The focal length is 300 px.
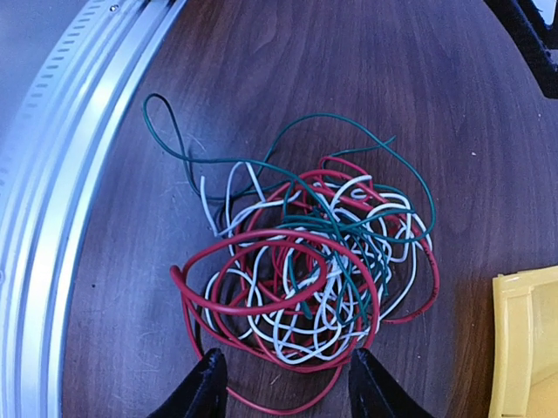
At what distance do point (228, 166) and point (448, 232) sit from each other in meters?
0.167

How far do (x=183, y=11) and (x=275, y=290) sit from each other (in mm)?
263

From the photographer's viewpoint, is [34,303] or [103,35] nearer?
[34,303]

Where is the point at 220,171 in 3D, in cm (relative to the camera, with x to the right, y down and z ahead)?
(-4.2, -2.4, 19.4)

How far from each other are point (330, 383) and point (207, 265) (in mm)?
107

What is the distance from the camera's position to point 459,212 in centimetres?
20.3

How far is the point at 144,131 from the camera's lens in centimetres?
19.8

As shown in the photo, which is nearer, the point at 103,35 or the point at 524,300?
the point at 524,300

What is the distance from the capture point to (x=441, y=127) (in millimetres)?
221

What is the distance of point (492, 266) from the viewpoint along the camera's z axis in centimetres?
19.4

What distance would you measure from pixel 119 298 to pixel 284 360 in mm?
113

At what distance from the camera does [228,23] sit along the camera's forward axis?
0.757ft

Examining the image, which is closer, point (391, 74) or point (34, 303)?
point (34, 303)

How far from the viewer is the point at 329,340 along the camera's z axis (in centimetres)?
15.8

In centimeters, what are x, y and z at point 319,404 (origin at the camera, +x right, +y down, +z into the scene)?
(2.3, 12.8, 16.1)

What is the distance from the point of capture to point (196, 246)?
18.1cm

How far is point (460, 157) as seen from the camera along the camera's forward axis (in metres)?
0.216
